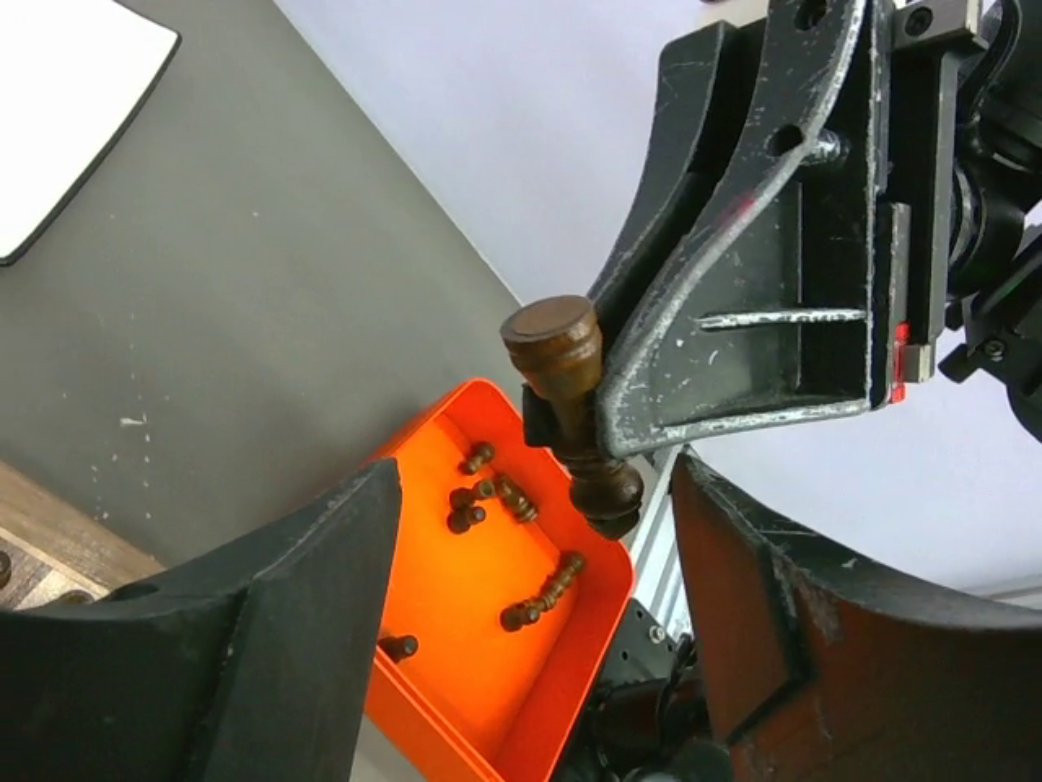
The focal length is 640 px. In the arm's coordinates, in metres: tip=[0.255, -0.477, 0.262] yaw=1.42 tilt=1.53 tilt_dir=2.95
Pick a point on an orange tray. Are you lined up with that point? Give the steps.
Orange tray: at (482, 707)
Going straight down, the gripper lands at: (533, 474)
Error right in the picture: about 0.169 m (measured parallel to the ground, though from here the point appears left of the landing spot)
Error up in the picture: about 0.003 m
Picture right, in the arm's axes = (cos(yaw), sin(yaw)) = (cos(1.42), sin(1.42)) = (0.150, 0.989)
Picture up, in the arm's axes = (-sin(yaw), cos(yaw)) = (-0.989, 0.150)
Move = error right * picture right + error up * picture up = 0.169 * (0.150, 0.989) + 0.003 * (-0.989, 0.150) = (0.022, 0.168) m
Goal = tip + move = (0.255, -0.477) + (0.022, 0.168) = (0.277, -0.309) m
Distance to move = sqrt(0.022^2 + 0.168^2) = 0.169 m
Lined up (within 0.02 m)? 0.169 >= 0.02, so no
